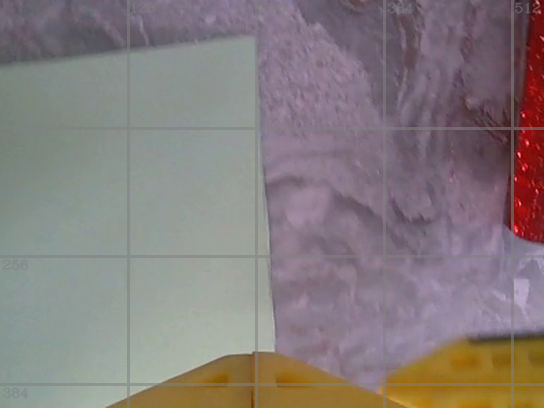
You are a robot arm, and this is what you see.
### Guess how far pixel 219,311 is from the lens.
It's about 18.2 cm away.

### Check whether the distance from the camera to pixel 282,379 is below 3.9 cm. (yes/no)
no

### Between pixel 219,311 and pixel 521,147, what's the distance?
Best guess: 21.0 cm.

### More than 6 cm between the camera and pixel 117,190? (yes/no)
yes

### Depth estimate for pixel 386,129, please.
It's about 22.9 cm away.

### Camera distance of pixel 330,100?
It's 20.0 cm away.

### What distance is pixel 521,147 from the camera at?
30.6 cm or so.

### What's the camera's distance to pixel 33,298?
Close to 13.6 cm.

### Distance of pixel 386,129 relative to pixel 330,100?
I'd say 3.9 cm.

